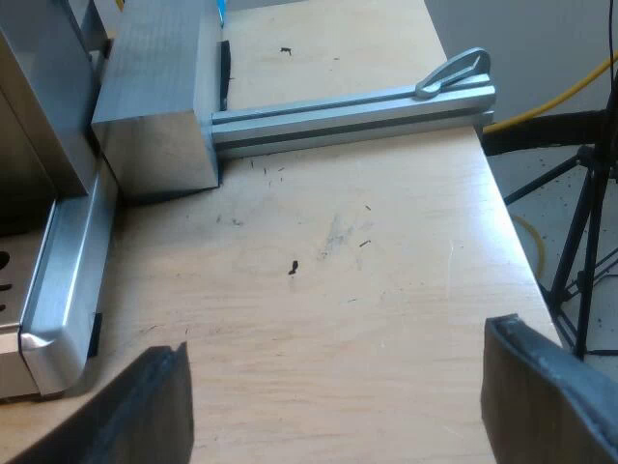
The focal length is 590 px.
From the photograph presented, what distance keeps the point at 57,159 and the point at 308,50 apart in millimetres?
314

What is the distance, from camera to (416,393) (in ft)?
1.16

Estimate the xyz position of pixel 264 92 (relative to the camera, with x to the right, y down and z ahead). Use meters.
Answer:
(-0.053, -0.148, 0.582)

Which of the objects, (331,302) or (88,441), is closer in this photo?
(88,441)

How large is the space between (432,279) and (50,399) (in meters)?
0.26

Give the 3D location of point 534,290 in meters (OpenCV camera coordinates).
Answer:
(0.143, 0.032, 0.392)

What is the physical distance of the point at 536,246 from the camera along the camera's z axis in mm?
1463

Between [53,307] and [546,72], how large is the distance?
4.654 ft

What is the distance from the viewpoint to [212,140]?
0.49m

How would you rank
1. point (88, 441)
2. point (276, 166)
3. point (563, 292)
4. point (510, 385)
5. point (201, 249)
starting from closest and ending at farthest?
1. point (88, 441)
2. point (510, 385)
3. point (201, 249)
4. point (276, 166)
5. point (563, 292)

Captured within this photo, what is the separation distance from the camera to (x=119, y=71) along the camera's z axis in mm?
481

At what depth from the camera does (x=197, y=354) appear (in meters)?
0.39

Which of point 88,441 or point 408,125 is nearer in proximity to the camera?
point 88,441

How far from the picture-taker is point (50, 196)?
0.42m

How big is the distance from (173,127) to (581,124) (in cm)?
150.5

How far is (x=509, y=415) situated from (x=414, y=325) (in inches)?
11.29

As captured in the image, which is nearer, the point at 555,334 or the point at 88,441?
the point at 88,441

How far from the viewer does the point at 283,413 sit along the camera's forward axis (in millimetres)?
353

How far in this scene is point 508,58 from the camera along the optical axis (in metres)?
1.45

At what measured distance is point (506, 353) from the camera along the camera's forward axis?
0.10 meters

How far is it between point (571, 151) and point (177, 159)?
149.4 centimetres

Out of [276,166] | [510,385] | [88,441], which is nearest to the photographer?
[88,441]

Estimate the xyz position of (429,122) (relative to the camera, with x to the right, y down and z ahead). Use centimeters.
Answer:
(9.5, -10.3, 50.5)
